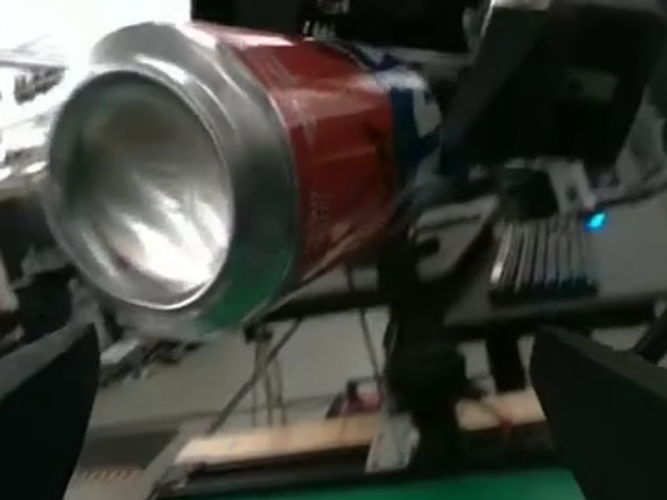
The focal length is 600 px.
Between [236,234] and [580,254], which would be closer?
[236,234]

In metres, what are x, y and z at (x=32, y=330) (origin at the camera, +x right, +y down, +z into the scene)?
(-2.238, 0.601, 4.225)

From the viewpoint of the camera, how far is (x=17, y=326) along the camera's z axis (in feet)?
13.748

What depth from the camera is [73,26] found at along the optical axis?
143.91 inches

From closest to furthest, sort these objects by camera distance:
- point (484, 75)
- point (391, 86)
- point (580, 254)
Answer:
point (391, 86) → point (484, 75) → point (580, 254)

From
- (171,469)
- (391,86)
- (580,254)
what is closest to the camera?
(391,86)

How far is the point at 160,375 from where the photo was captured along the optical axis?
13.502 feet

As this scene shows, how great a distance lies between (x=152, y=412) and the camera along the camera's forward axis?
3503 mm

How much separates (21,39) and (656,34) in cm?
418.0

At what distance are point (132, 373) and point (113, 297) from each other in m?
4.533

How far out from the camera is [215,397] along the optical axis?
345.9cm

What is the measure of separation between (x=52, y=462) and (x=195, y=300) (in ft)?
0.130

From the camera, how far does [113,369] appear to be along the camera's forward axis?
170.59 inches

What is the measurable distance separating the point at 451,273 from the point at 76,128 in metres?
0.975

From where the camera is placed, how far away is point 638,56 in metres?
0.225

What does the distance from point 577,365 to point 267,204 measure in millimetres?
57

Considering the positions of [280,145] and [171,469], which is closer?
[280,145]

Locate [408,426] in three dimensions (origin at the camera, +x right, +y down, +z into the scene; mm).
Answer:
(90, 219, 761)

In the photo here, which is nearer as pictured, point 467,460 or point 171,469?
point 467,460

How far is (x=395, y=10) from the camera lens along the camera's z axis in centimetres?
25.2

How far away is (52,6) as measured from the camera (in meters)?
3.578

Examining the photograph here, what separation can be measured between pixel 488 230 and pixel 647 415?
125.9cm

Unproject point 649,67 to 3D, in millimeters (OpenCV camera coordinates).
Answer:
(111, -65, 226)
